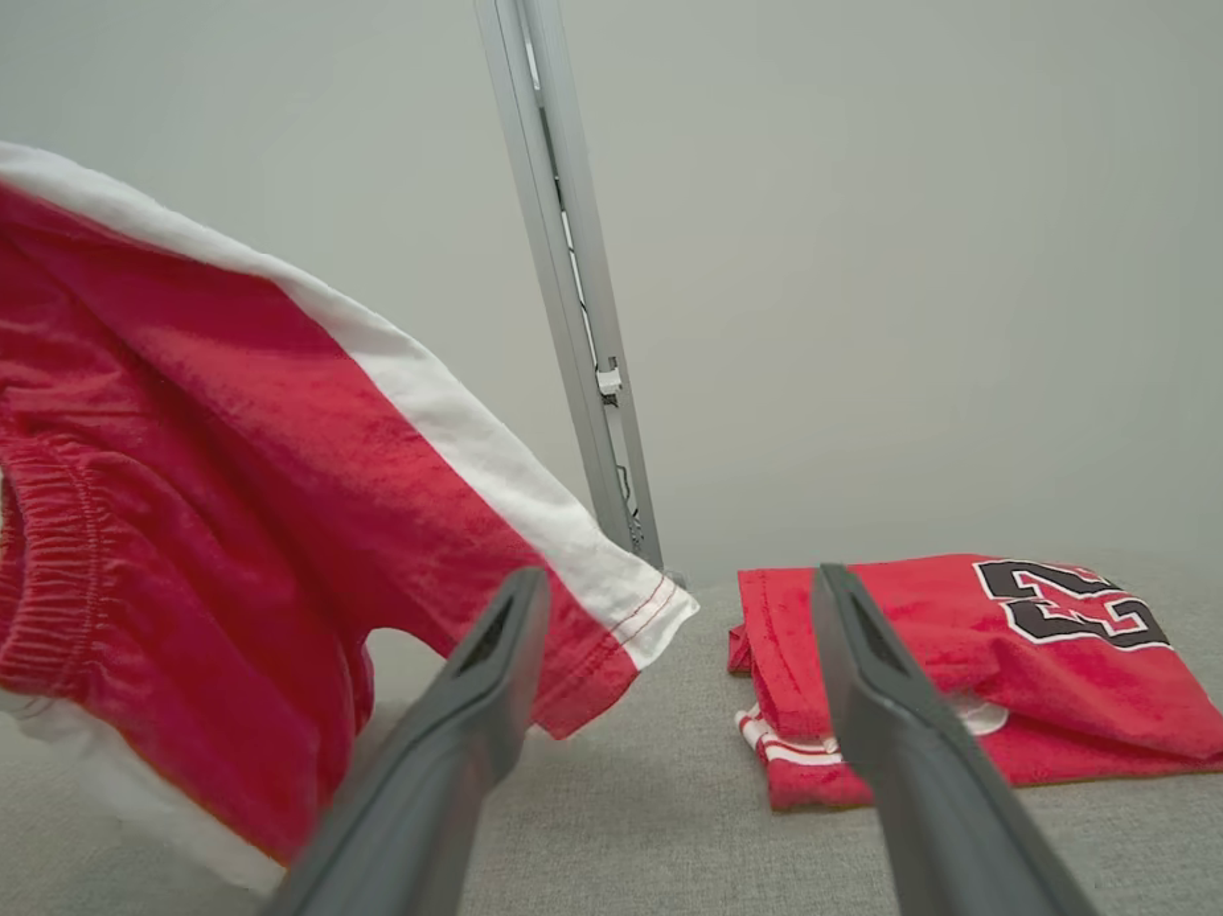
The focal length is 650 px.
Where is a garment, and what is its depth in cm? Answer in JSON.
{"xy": [196, 461], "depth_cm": 20.9}
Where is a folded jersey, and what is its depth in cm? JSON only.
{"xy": [1016, 661], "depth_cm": 27.8}
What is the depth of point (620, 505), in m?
0.765
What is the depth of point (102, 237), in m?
0.185
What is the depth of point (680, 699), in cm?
34.8
